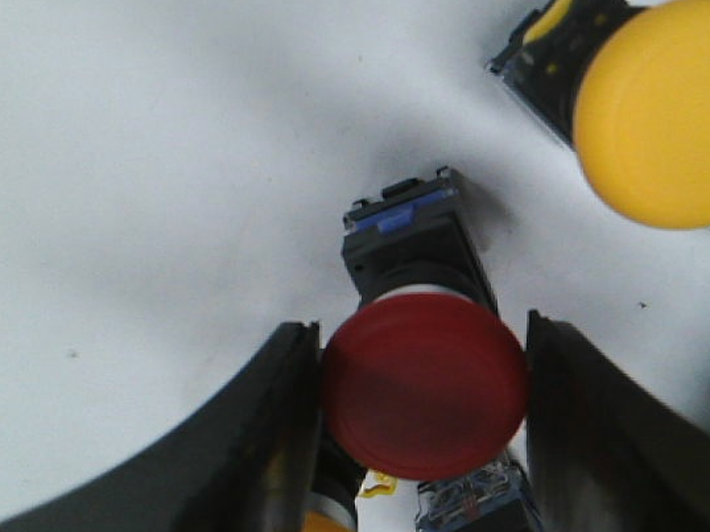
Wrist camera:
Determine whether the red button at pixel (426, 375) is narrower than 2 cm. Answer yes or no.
No
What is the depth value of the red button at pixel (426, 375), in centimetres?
About 11.1 cm
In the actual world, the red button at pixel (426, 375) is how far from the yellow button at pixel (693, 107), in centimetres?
About 6.2 cm
